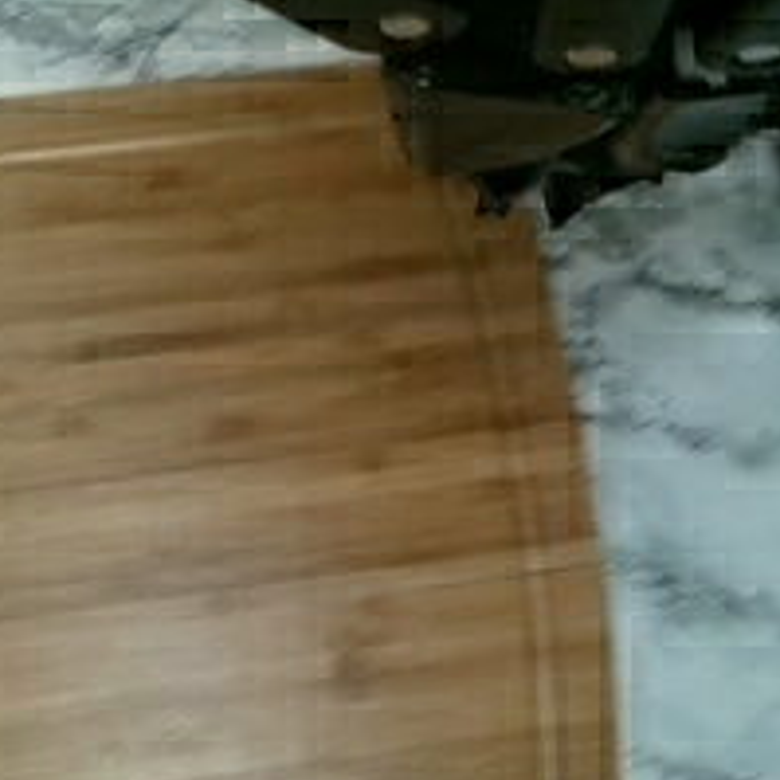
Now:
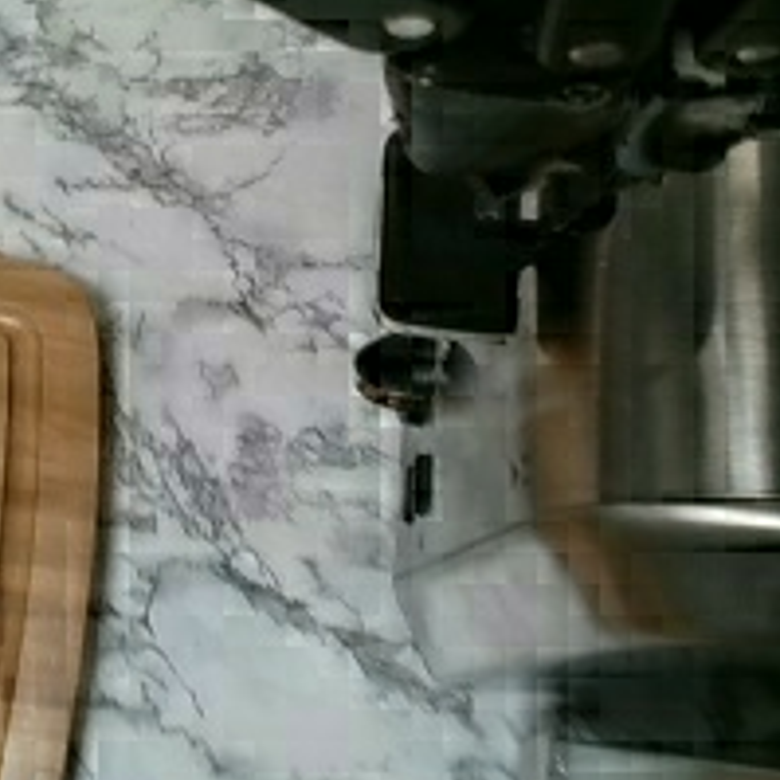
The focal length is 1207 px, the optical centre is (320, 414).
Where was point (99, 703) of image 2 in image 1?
[582, 418]
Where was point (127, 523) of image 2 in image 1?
[553, 262]
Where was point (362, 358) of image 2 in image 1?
hidden
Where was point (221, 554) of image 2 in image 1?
[638, 267]
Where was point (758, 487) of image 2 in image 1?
out of view
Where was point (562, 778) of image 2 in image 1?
out of view
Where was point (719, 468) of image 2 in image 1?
out of view
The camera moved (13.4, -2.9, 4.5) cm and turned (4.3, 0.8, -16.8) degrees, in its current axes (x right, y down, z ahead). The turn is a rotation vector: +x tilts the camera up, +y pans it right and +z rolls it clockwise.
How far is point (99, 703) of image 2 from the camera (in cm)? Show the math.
Same point in image 1: (582, 418)
Lens distortion: small
Corrected for the turn = (582, 418) rotated by (-4.3, -0.8, 16.8) degrees = (540, 581)
Parallax in x = 540 - 99 = 441 px
Pixels from centre = 540 - 320 = 220 px
Depth = (focal length * move right - pixels from centre * move ahead) / parallax = (1207 * 13.4 - 220 * 4.5) / 441 = (16173.8 - 990) / 441 = 15183.8 / 441 = 34.4 cm
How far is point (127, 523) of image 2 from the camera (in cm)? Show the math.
Same point in image 1: (553, 262)
Lens distortion: small
Corrected for the turn = (553, 262) rotated by (-4.3, -0.8, 16.8) degrees = (555, 423)
Parallax in x = 555 - 127 = 428 px
Pixels from centre = 555 - 320 = 235 px
Depth = (focal length * move right - pixels from centre * move ahead) / parallax = (1207 * 13.4 - 235 * 4.5) / 428 = (16173.8 - 1057.5) / 428 = 15116.3 / 428 = 35.3 cm
